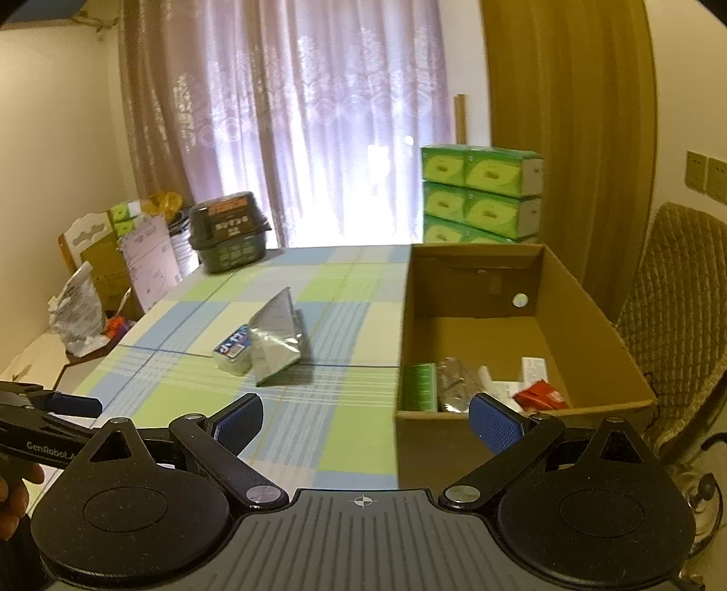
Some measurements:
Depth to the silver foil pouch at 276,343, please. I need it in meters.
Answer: 0.461 m
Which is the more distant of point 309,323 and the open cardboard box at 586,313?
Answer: Point 309,323
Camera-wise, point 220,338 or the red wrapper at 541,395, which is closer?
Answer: The red wrapper at 541,395
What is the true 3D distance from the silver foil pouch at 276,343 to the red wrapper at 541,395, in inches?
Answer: 13.4 in
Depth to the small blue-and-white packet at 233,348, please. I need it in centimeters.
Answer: 48.3 cm
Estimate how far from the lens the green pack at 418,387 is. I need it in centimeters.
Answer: 31.9 cm
